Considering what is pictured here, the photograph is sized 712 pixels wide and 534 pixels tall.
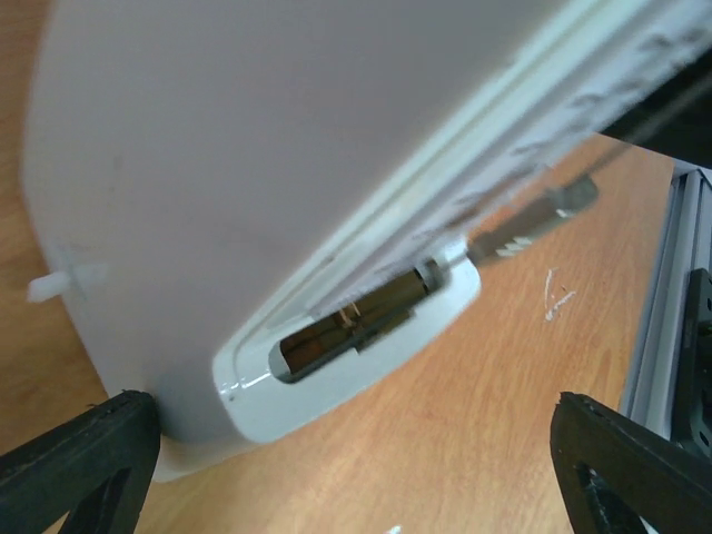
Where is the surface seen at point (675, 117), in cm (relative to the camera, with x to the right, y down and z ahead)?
(7.3, -3.3, 9.7)

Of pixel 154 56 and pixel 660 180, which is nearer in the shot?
pixel 154 56

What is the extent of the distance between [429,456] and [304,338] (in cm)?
11.0

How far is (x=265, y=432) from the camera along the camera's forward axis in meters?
0.082

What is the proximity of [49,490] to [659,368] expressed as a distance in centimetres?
36.7

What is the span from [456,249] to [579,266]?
0.220 meters

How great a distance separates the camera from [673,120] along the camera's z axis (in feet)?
0.319

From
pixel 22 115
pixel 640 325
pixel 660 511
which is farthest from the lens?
pixel 640 325

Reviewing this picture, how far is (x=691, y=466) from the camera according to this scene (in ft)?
0.216

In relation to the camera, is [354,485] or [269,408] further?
[354,485]

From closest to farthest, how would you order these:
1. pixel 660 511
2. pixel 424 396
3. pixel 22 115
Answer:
pixel 660 511 → pixel 22 115 → pixel 424 396

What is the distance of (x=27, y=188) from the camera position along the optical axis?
0.119 meters

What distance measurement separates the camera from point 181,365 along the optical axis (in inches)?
3.40

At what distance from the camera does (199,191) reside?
0.072m

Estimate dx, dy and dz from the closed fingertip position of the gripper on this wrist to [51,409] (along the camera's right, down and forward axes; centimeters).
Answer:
(-7.8, 0.4, 1.6)

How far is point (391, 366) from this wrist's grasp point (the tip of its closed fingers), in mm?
14

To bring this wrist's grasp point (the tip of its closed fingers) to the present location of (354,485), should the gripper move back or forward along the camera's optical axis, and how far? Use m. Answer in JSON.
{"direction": "forward", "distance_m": 0.055}

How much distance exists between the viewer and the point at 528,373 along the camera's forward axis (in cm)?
22.4

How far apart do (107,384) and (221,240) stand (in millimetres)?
72

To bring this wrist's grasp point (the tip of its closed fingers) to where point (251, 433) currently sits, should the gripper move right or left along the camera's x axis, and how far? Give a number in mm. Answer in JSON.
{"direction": "left", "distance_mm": 19}

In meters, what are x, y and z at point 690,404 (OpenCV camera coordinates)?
(0.229, 0.095, 0.293)

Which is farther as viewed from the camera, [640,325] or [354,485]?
[640,325]

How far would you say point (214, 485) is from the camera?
0.415 feet

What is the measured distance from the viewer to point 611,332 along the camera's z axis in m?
0.287

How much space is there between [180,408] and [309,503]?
0.234ft

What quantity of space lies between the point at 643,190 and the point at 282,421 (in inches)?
17.87

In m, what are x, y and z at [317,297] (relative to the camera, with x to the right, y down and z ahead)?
(-0.006, 0.006, 0.076)
